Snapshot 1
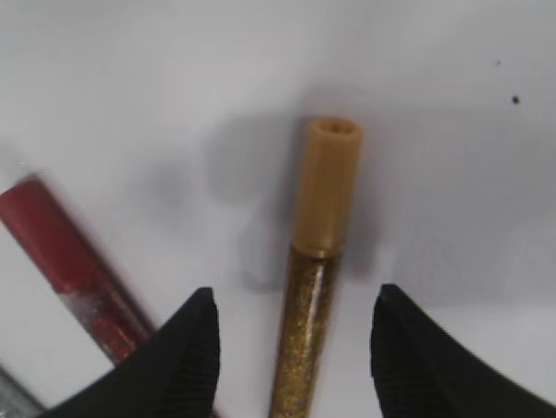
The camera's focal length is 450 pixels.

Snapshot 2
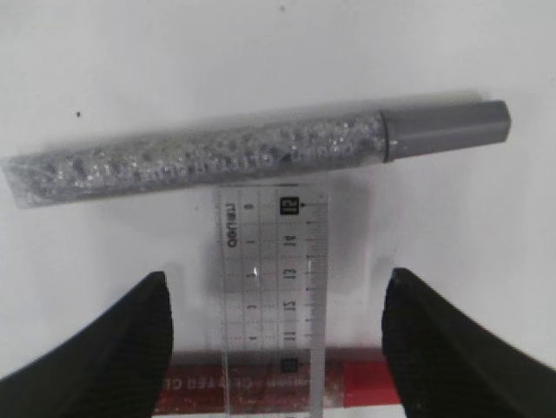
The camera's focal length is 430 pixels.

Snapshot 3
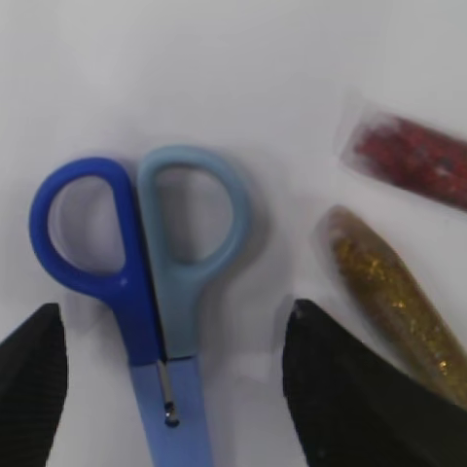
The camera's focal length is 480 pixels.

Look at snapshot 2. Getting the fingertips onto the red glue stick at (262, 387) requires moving 0.5 centimeters to the left, 3.6 centimeters down and 0.4 centimeters back.
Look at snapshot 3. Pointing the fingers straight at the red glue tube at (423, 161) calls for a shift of 5.4 centimeters to the right and 4.1 centimeters up.
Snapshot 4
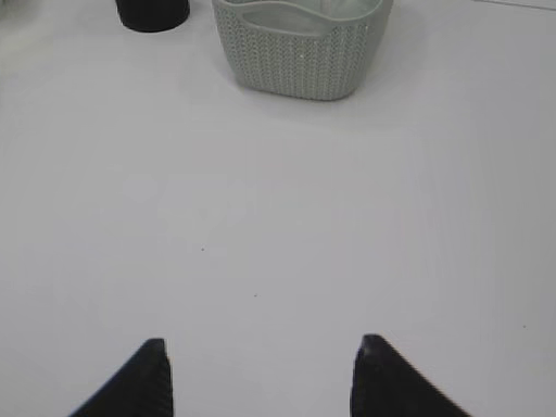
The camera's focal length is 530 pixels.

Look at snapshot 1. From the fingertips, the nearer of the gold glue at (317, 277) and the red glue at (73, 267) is the gold glue.
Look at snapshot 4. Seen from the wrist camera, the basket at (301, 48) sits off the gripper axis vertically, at 3.4 centimeters up.
